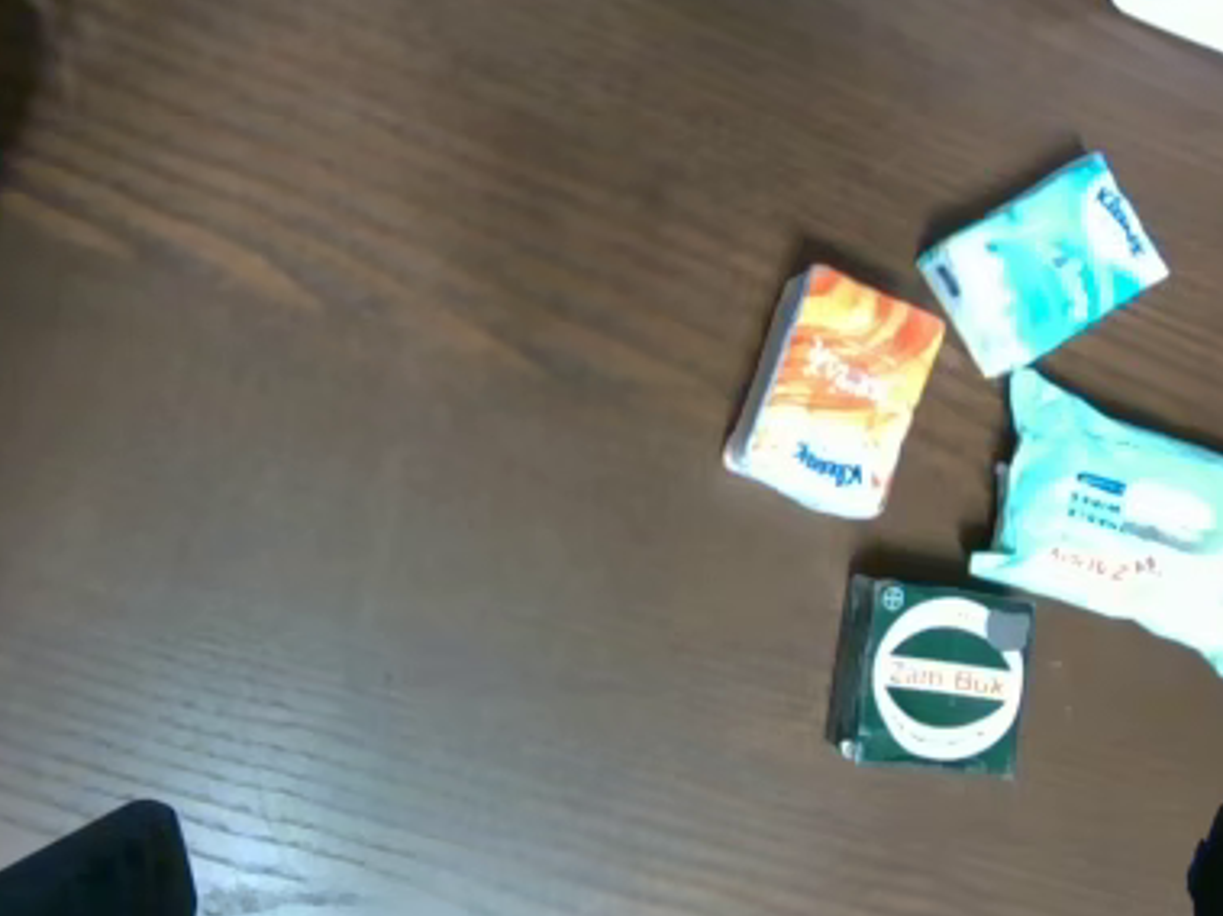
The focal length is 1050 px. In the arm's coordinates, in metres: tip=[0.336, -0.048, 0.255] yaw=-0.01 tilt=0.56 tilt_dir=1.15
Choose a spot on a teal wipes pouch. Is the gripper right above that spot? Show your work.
Teal wipes pouch: pixel (1143, 524)
Where the gripper would land: (486, 633)
Offset right in the image ~ 0.225 m
Offset up in the image ~ 0.039 m
Image right, in the arm's axes = (cos(yaw), sin(yaw)) = (cos(-0.01), sin(-0.01)) = (1.000, -0.010)
Image up, in the arm's axes = (-sin(yaw), cos(yaw)) = (0.010, 1.000)
Move = offset right * image right + offset up * image up = 0.225 * (1.000, -0.010) + 0.039 * (0.010, 1.000) = (0.225, 0.037) m
New position = tip + move = (0.336, -0.048) + (0.225, 0.037) = (0.561, -0.011) m
Distance to move = sqrt(0.225**2 + 0.037**2) = 0.228 m
Lined up (within 0.02 m)? 0.228 >= 0.02, so no
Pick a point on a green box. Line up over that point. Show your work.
Green box: pixel (937, 640)
Where the gripper would land: (486, 633)
Offset right in the image ~ 0.150 m
Offset up in the image ~ -0.001 m
Image right, in the arm's axes = (cos(yaw), sin(yaw)) = (cos(-0.01), sin(-0.01)) = (1.000, -0.010)
Image up, in the arm's axes = (-sin(yaw), cos(yaw)) = (0.010, 1.000)
Move = offset right * image right + offset up * image up = 0.150 * (1.000, -0.010) + (-0.001) * (0.010, 1.000) = (0.150, -0.003) m
New position = tip + move = (0.336, -0.048) + (0.150, -0.003) = (0.486, -0.051) m
Distance to move = sqrt(0.150**2 + (-0.003)**2) = 0.150 m
Lined up already (within 0.02 m)? 0.150 >= 0.02, so no
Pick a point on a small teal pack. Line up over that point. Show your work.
Small teal pack: pixel (1050, 262)
Where the gripper would land: (486, 633)
Offset right in the image ~ 0.190 m
Offset up in the image ~ 0.131 m
Image right, in the arm's axes = (cos(yaw), sin(yaw)) = (cos(-0.01), sin(-0.01)) = (1.000, -0.010)
Image up, in the arm's axes = (-sin(yaw), cos(yaw)) = (0.010, 1.000)
Move = offset right * image right + offset up * image up = 0.190 * (1.000, -0.010) + 0.131 * (0.010, 1.000) = (0.191, 0.129) m
New position = tip + move = (0.336, -0.048) + (0.191, 0.129) = (0.527, 0.081) m
Distance to move = sqrt(0.191**2 + 0.129**2) = 0.230 m
Lined up already (within 0.02 m)? 0.230 >= 0.02, so no
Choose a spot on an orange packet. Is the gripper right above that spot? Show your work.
Orange packet: pixel (850, 349)
Where the gripper would land: (486, 633)
Offset right in the image ~ 0.115 m
Offset up in the image ~ 0.096 m
Image right, in the arm's axes = (cos(yaw), sin(yaw)) = (cos(-0.01), sin(-0.01)) = (1.000, -0.010)
Image up, in the arm's axes = (-sin(yaw), cos(yaw)) = (0.010, 1.000)
Move = offset right * image right + offset up * image up = 0.115 * (1.000, -0.010) + 0.096 * (0.010, 1.000) = (0.116, 0.095) m
New position = tip + move = (0.336, -0.048) + (0.116, 0.095) = (0.452, 0.047) m
Distance to move = sqrt(0.116**2 + 0.095**2) = 0.150 m
Lined up (within 0.02 m)? 0.150 >= 0.02, so no
